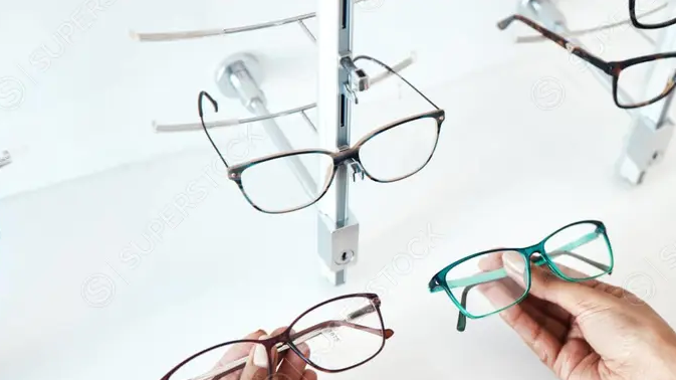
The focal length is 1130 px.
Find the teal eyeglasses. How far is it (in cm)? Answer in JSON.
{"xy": [504, 290], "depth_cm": 73.6}
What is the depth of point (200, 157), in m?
0.80
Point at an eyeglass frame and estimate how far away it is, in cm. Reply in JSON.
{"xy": [333, 155], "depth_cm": 62.4}
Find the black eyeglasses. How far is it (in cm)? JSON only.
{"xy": [322, 165], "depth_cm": 68.8}
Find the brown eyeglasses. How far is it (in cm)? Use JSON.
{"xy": [303, 337], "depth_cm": 69.3}
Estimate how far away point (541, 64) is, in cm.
90.6
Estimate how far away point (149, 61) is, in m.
0.72
